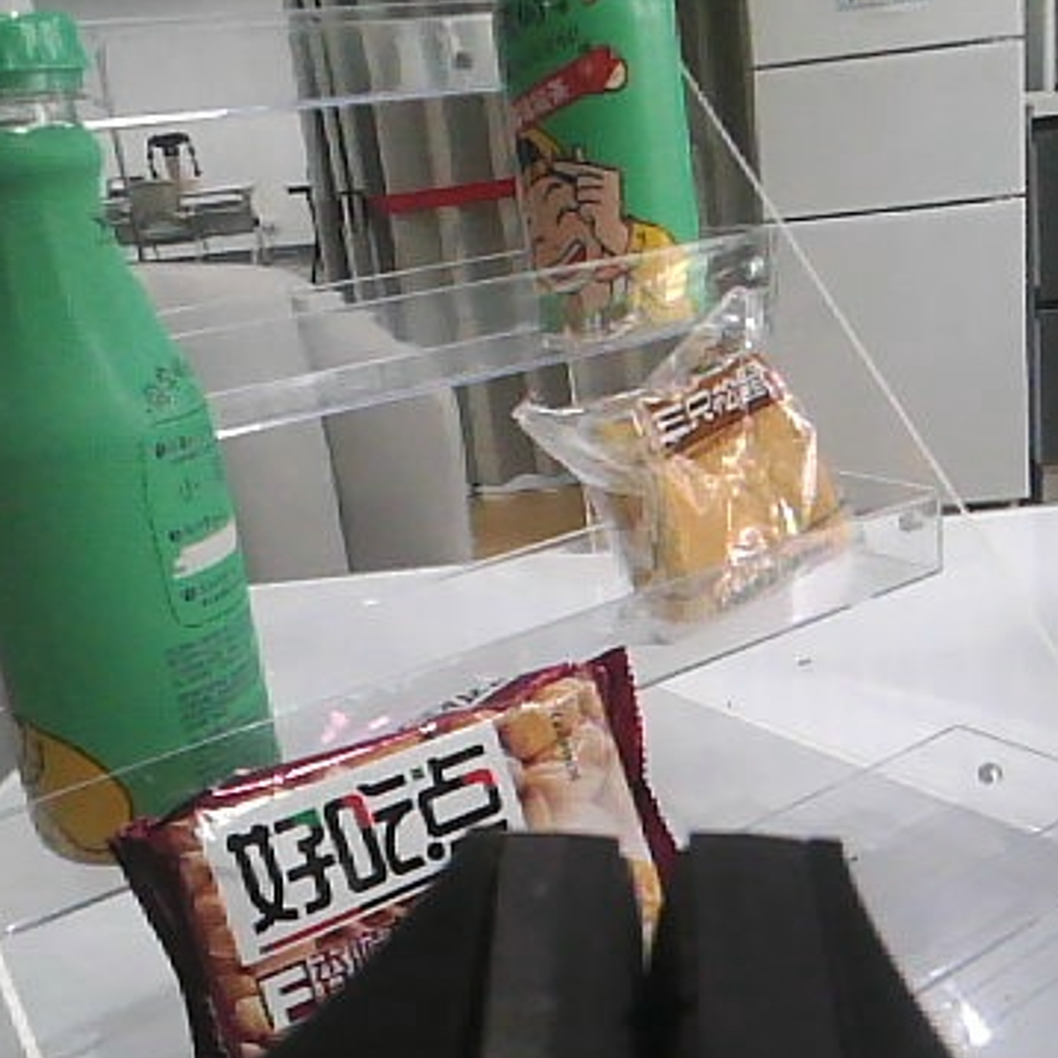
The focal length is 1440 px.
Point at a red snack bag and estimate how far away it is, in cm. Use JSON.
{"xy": [275, 879], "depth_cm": 34.2}
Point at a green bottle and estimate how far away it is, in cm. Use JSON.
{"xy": [72, 422], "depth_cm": 33.9}
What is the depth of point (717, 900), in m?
0.099
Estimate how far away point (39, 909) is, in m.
0.359
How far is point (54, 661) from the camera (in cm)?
35.4
